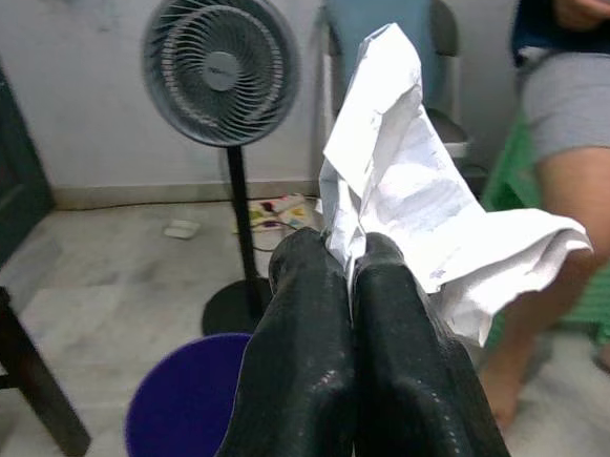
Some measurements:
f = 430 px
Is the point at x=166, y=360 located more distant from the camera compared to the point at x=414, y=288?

Yes.

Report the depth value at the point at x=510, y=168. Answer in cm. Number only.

99.9

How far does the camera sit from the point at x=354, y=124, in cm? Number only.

9.6

